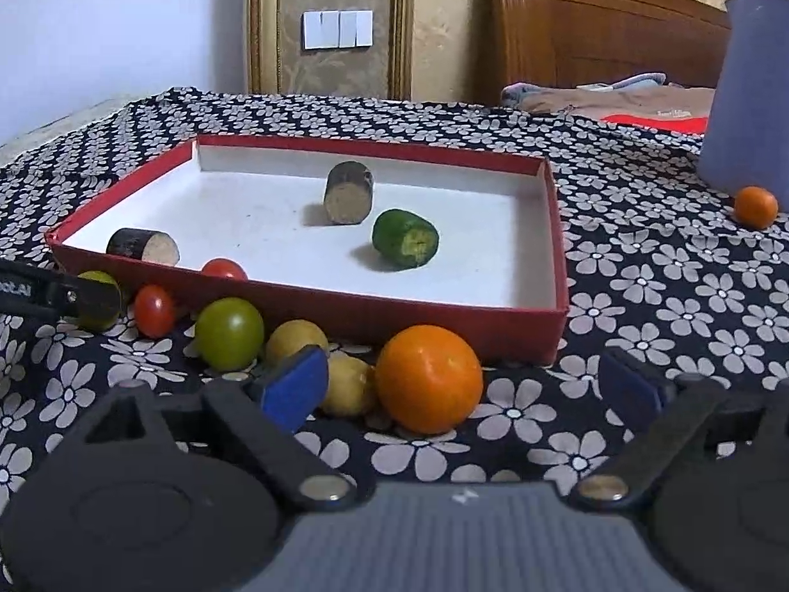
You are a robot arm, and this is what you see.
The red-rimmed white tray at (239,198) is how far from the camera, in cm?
35.4 centimetres

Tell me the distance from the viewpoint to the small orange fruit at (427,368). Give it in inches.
6.7 inches

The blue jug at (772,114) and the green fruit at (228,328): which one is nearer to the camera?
the green fruit

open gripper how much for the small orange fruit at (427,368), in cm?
4.1 centimetres

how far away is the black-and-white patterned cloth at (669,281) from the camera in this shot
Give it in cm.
28.4 centimetres

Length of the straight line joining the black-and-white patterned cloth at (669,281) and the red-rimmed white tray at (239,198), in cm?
32.5 centimetres

